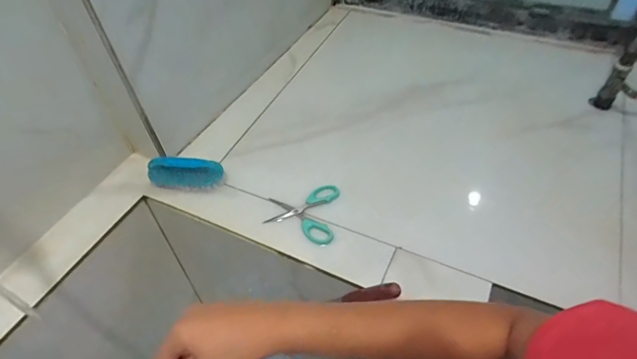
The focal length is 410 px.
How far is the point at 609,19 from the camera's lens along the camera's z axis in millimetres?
803

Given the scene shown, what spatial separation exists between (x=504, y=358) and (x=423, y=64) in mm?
728

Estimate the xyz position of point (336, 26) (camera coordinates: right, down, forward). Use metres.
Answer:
(0.042, -0.358, 0.952)

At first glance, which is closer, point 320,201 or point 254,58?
point 320,201

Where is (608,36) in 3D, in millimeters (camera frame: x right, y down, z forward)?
(616, -304, 863)

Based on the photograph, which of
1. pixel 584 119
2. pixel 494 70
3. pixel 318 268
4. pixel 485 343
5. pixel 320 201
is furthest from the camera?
pixel 494 70

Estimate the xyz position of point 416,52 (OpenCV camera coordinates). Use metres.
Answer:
(0.225, -0.290, 0.932)

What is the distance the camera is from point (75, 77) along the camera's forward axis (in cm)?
58.3

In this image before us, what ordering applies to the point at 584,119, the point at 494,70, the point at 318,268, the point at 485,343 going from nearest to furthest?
1. the point at 485,343
2. the point at 318,268
3. the point at 584,119
4. the point at 494,70

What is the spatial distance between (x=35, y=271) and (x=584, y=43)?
1028mm

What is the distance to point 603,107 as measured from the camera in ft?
2.360

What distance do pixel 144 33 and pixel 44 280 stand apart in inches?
14.70

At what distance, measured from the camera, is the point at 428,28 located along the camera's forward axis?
2.974 ft

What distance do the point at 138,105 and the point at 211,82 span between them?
16.5 cm

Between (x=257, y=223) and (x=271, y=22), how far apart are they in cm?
43.9

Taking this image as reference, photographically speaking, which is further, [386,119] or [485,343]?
[386,119]

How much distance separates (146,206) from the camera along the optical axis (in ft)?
2.216

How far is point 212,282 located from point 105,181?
0.332 metres

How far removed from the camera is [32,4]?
509mm

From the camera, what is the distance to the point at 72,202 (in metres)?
0.641

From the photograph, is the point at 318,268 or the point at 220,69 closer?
the point at 318,268

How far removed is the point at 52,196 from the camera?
0.611 m

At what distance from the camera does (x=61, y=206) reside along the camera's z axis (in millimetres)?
626
